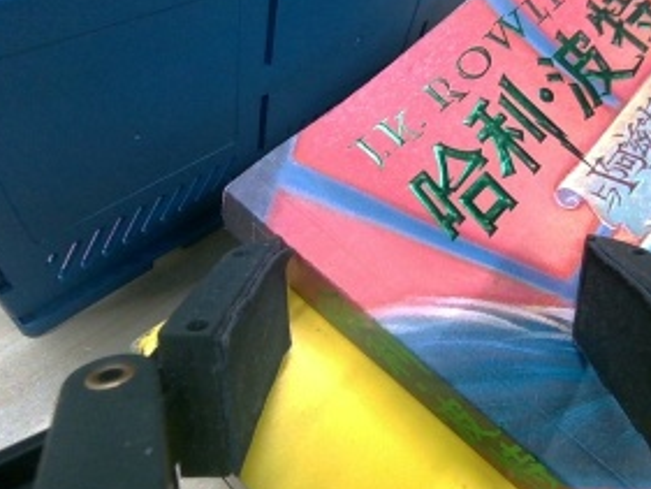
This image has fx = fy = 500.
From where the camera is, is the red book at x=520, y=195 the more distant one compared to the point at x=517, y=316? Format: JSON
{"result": true}
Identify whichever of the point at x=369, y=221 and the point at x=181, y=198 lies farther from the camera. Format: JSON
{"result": "point at x=181, y=198"}
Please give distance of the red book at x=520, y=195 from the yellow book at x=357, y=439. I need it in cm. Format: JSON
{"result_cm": 6.7}
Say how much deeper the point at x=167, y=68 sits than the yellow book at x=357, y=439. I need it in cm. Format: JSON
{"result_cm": 2.5}
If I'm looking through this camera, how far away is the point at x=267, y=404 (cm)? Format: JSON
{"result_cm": 8.7}
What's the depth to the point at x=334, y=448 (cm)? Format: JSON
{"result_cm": 9.5}
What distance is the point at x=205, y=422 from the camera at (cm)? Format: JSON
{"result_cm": 7.0}
